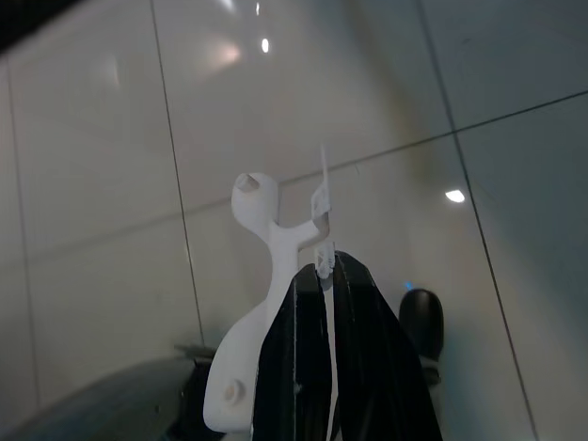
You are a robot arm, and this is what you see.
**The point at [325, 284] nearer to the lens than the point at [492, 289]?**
Yes

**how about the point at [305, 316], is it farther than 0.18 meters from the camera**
No

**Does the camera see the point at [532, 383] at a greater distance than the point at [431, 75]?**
No

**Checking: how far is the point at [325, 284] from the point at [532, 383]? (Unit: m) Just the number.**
0.59

